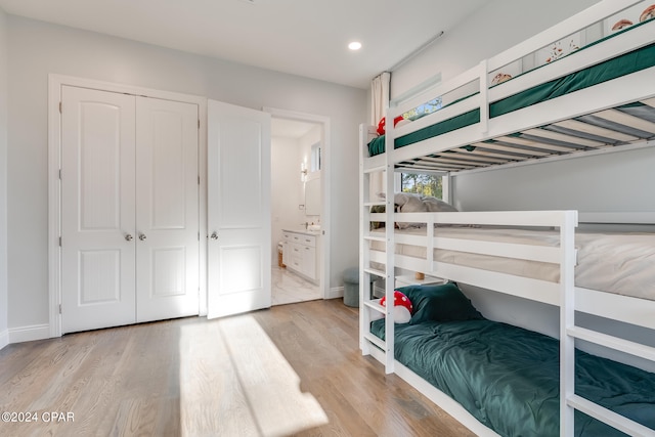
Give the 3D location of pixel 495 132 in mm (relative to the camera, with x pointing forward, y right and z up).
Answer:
(1301, 738, 377)

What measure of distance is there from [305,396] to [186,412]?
655 mm

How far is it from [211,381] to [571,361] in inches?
76.1

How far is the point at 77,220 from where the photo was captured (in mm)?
2729

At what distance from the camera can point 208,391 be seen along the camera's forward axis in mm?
1822

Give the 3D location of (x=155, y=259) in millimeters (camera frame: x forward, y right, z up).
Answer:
(3002, -1744, -414)

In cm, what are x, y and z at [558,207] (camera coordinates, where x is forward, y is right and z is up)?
(203, 157, 8)

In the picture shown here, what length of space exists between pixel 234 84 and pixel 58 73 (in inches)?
61.0

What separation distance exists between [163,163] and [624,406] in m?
3.69

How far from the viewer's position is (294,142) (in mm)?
6621

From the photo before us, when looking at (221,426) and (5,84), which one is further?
(5,84)

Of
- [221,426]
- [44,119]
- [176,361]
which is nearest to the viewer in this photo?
[221,426]

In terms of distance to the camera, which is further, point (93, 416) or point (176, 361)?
point (176, 361)

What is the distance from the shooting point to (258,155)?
3363 millimetres

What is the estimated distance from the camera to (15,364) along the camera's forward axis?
2158 mm

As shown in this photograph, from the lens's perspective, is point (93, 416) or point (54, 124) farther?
point (54, 124)

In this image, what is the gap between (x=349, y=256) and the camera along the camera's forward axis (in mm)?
3994

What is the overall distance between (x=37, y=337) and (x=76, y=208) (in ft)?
3.83

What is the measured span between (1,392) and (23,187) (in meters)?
1.67

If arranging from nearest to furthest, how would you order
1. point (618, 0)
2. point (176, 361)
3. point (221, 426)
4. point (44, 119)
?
point (618, 0)
point (221, 426)
point (176, 361)
point (44, 119)

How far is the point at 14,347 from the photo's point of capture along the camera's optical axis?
2.46 meters

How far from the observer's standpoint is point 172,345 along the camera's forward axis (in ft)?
8.11

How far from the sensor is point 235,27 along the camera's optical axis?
2707 millimetres
